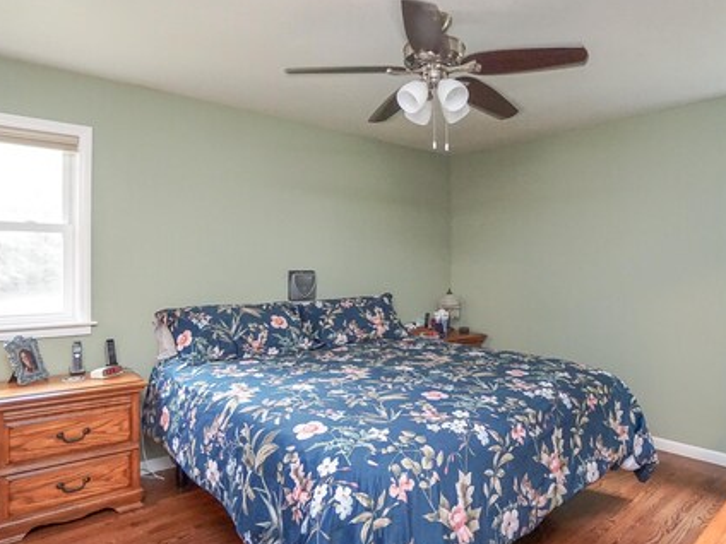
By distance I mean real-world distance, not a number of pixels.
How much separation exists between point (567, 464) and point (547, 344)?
2.01m

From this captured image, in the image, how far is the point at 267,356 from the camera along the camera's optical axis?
306 centimetres

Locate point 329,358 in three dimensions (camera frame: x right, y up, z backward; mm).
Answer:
(-187, -522, -2981)

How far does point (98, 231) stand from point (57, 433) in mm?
1148

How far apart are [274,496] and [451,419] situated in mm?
674

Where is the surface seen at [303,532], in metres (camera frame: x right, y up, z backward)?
(-0.17, -0.79, -1.52)

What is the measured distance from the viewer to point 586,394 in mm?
2248

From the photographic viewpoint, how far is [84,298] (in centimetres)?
302

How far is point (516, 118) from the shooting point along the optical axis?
3518mm

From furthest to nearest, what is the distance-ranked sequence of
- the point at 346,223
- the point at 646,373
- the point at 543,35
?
1. the point at 346,223
2. the point at 646,373
3. the point at 543,35

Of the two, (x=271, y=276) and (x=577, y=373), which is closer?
(x=577, y=373)

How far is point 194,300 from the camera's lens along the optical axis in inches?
134

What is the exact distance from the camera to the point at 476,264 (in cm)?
456

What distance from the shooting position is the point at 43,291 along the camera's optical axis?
302 cm

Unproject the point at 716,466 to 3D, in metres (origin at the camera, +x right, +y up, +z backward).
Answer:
(2.31, -1.27, -2.95)

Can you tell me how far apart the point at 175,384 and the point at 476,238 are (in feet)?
9.63

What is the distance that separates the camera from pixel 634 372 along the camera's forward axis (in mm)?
3397

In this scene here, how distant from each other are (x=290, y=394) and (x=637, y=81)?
2636 millimetres

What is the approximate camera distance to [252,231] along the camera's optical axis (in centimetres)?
363

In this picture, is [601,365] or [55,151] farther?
[601,365]

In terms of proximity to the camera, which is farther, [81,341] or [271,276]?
[271,276]

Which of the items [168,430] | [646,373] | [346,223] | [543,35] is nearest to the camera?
[543,35]

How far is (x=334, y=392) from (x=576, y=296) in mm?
2437
